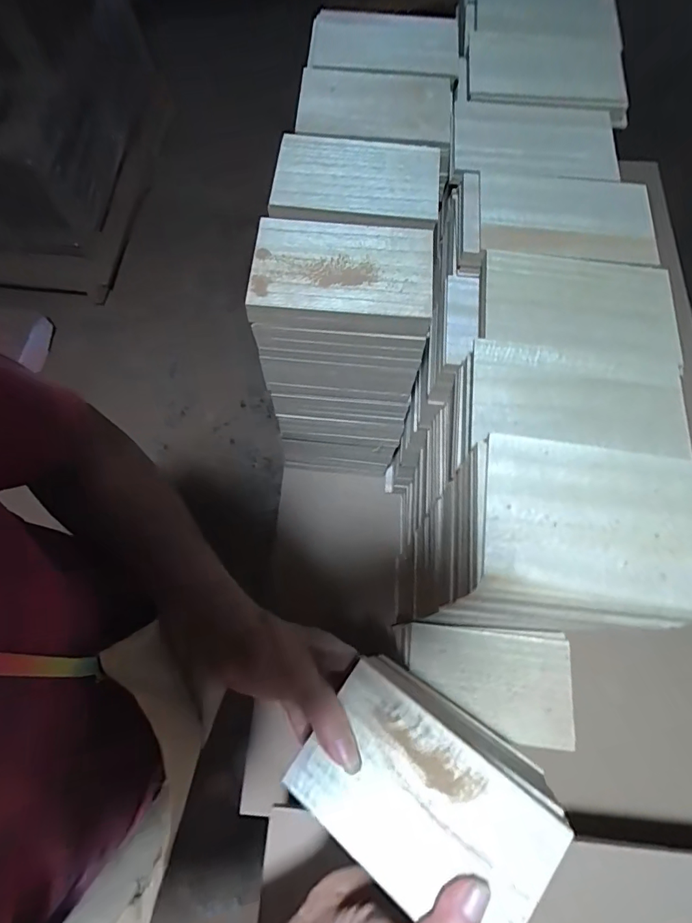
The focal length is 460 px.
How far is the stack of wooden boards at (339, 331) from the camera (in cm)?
57.2
